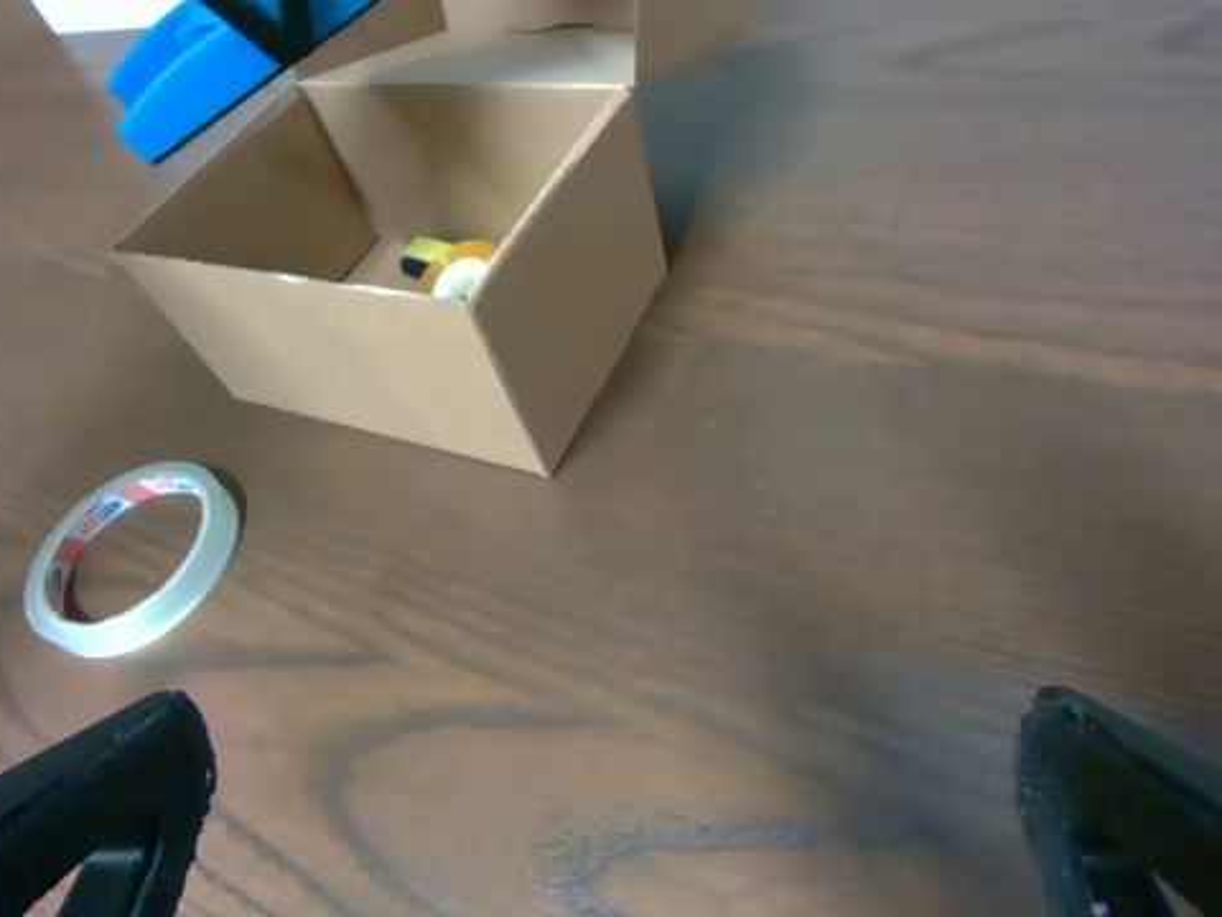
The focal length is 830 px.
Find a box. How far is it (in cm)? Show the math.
Pixel: (456, 138)
Edges: (240, 132), (664, 253)
Apparent size = sqrt((664 - 240)**2 + (253 - 132)**2) = 441 px
True size ~ 21.3 cm
Distance = focal length * true size / apparent size = 830 * 21.3 / 441 = 40.1 cm
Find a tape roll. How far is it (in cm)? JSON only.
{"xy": [118, 635], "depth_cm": 34.3}
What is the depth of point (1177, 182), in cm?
37.5
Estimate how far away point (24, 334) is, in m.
0.515
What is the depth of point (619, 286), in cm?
36.8
